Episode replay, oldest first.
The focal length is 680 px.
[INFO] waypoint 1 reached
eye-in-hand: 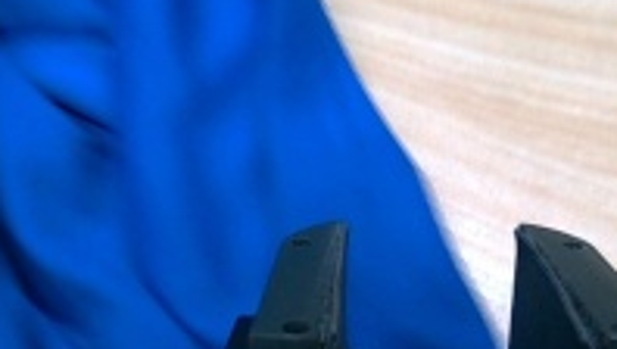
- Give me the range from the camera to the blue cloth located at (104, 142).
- 16.2 centimeters
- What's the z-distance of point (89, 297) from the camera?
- 12.2 centimeters
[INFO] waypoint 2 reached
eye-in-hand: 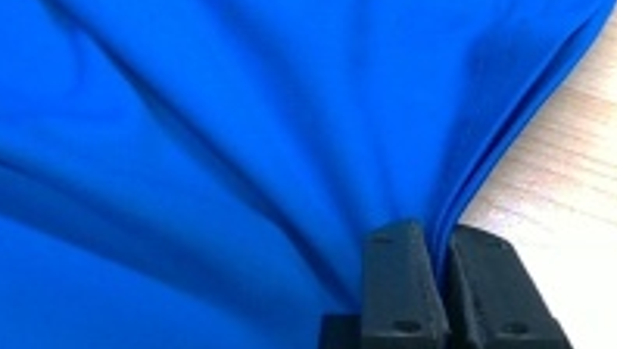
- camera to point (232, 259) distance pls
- 10.0 centimeters
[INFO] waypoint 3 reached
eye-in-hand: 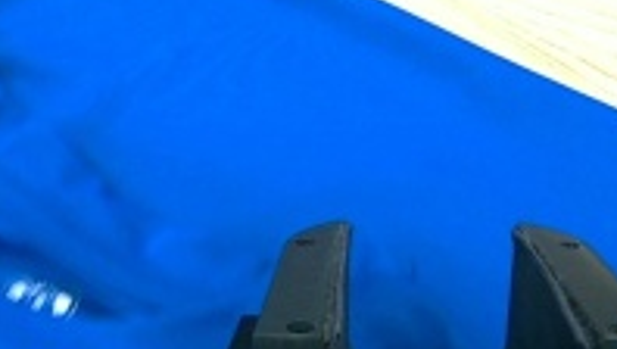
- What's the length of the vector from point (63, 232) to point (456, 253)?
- 8.9 centimeters
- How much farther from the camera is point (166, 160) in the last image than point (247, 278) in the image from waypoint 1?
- 4.3 centimeters
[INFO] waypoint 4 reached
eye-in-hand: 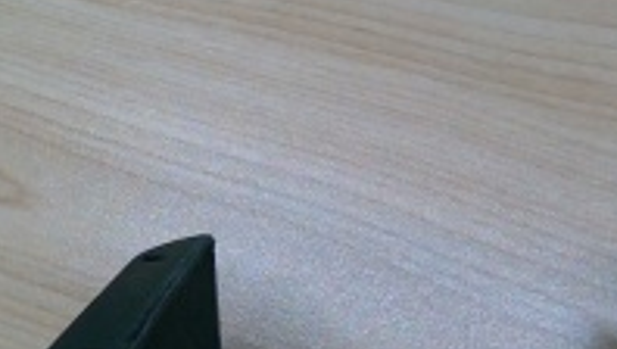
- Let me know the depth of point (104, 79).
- 14.4 centimeters
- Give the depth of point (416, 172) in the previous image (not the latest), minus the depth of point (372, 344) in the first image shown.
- 5.2 centimeters
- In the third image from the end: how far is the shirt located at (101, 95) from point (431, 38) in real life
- 6.6 centimeters
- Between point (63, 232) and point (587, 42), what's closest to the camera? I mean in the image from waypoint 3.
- point (63, 232)
